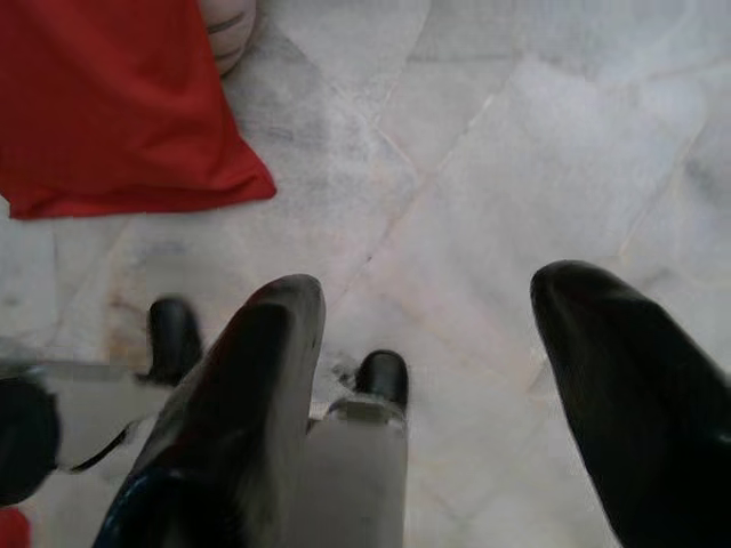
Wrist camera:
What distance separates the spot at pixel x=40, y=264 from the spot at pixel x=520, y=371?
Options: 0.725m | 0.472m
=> 0.725m
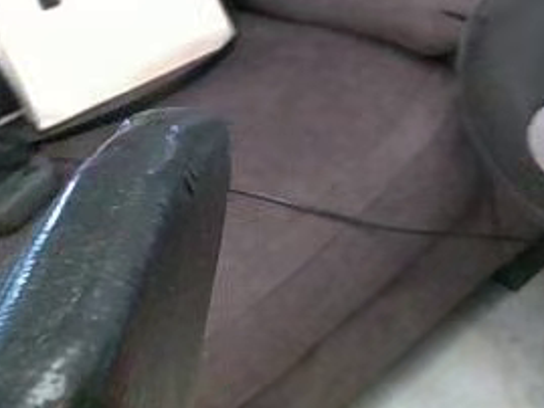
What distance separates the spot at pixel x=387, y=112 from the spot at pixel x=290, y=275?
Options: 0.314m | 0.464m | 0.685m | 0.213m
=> 0.213m
